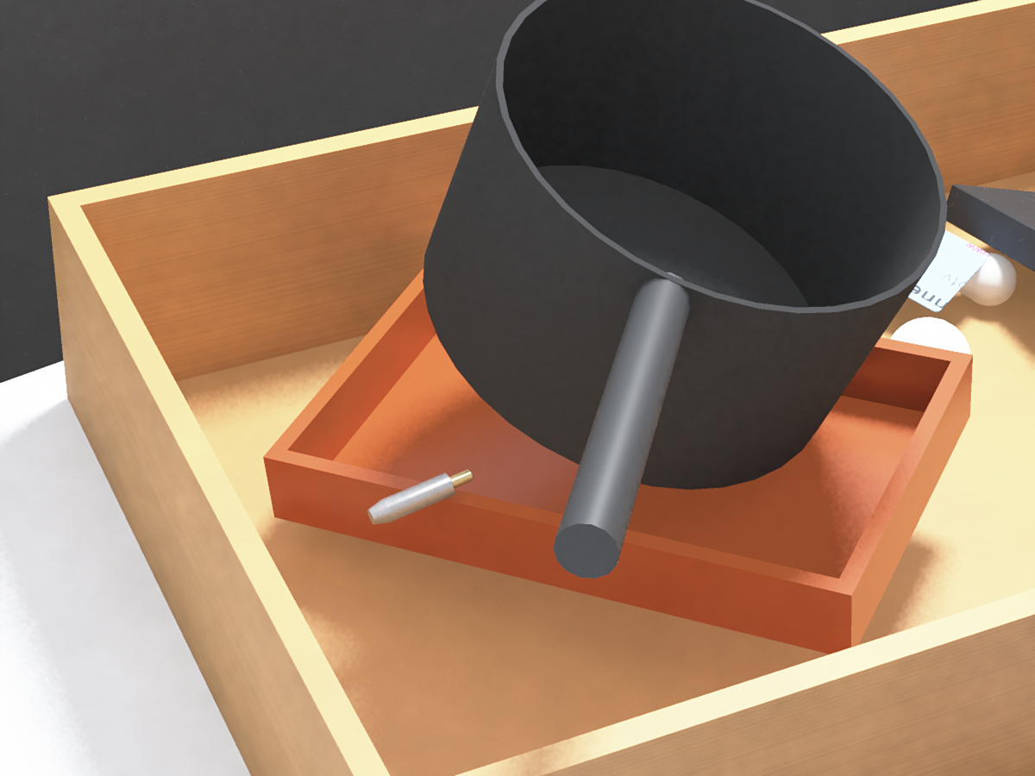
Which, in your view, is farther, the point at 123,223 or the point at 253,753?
the point at 123,223

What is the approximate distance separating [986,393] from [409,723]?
37.0cm

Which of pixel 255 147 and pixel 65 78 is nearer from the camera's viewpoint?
pixel 65 78

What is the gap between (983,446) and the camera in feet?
3.720

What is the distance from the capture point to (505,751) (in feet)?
3.167

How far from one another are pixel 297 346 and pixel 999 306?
37.4 centimetres

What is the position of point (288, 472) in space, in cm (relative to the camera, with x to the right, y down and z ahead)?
(-10.2, 3.8, 102.1)

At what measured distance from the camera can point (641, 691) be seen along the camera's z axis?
996 mm

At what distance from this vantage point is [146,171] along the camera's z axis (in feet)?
4.642

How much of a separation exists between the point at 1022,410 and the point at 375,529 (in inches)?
13.77

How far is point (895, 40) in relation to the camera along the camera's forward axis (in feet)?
3.978

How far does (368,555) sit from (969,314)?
1.205 feet

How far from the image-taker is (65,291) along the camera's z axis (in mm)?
1069

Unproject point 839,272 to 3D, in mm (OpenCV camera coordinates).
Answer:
(147, -52, 1047)

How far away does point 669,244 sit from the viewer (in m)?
1.067

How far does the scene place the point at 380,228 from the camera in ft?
3.732

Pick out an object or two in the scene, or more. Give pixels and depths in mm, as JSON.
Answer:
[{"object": "pot", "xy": [702, 196], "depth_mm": 1092}]

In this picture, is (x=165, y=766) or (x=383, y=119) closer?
(x=165, y=766)
